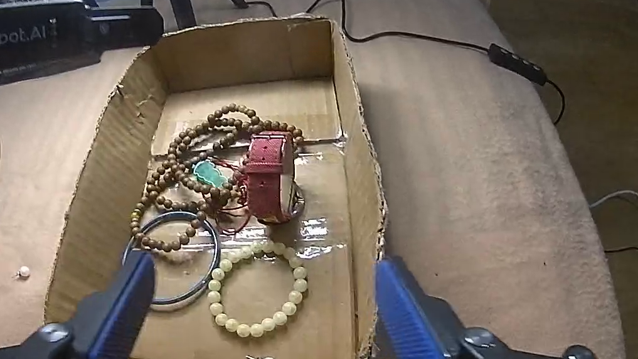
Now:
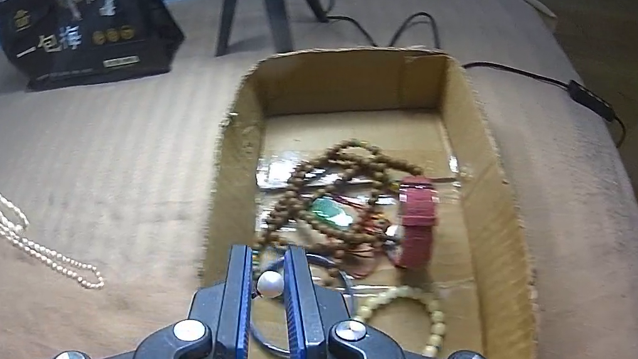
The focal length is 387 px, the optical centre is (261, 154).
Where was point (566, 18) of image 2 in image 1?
[529, 4]
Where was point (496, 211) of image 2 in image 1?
[360, 162]
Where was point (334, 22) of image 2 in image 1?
[251, 7]
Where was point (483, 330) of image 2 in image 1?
[354, 287]
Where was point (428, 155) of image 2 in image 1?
[314, 118]
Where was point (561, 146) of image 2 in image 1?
[471, 107]
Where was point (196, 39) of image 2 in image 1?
hidden
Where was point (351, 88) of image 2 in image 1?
[241, 60]
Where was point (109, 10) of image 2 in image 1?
hidden
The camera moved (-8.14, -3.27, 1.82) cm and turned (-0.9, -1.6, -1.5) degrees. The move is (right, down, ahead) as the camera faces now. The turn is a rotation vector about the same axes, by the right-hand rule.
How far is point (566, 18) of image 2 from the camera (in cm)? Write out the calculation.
Same point in image 1: (529, 4)
Lens distortion: too large to triangulate
Depth by eye: about 86.5 cm
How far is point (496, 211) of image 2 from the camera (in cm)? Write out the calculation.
Same point in image 1: (360, 162)
Lens distortion: too large to triangulate
Depth by eye: about 20.7 cm
